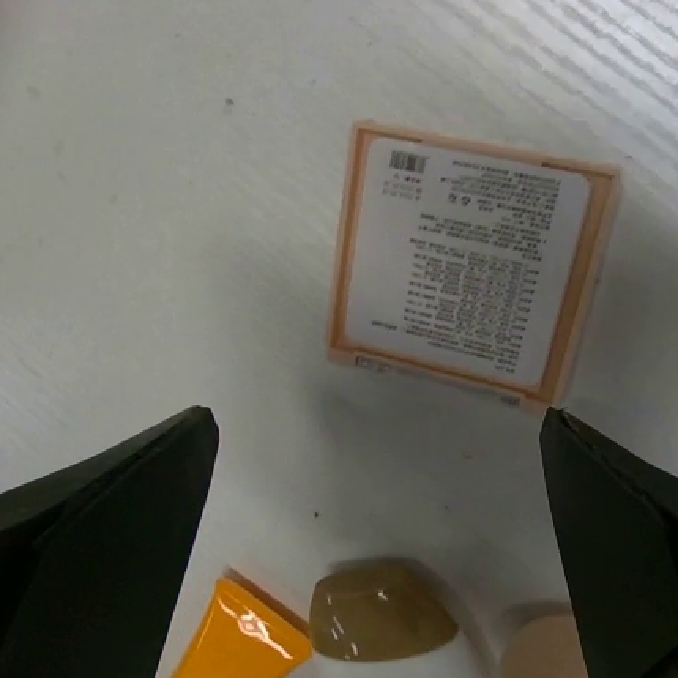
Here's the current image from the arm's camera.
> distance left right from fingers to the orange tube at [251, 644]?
Left by 5.2 cm
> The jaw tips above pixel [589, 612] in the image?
Yes
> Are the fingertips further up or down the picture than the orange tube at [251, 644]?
Up
